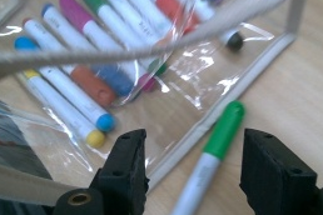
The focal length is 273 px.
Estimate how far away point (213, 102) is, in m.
0.220
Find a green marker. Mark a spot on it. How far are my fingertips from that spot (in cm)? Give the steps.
Where the fingertips would meet: pixel (192, 146), depth ≈ 11.2 cm
Green marker: pixel (197, 185), depth ≈ 19.0 cm
Ahead = object depth - fingertip depth = 19.0 - 11.2 = 7.8 cm
Right of the fingertips ≈ 0.9 cm
Down from the fingertips ≈ 3.2 cm
Total distance = √(ahead² + right² + down²) = √(7.8² + 0.9² + 3.2²) = 8.5 cm
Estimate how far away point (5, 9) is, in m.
0.282
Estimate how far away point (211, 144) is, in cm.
19.7
